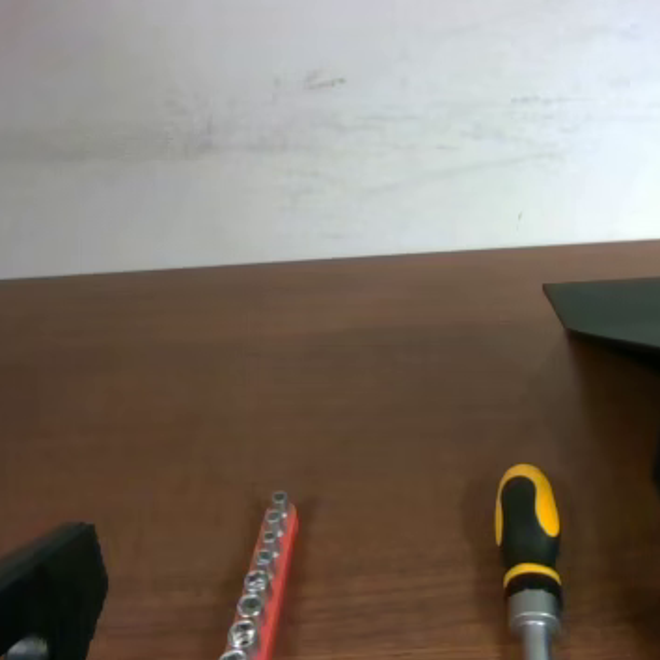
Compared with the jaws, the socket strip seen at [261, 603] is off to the left.
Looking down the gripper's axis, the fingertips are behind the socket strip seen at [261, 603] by 11.1 cm.
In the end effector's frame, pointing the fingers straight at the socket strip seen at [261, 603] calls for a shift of 5.6 cm to the left and 14.4 cm down.
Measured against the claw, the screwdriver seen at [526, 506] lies right.
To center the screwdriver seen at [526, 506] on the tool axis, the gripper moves 6.4 cm to the right and 12.7 cm down.
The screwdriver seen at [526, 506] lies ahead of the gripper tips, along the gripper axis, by 15.2 cm.
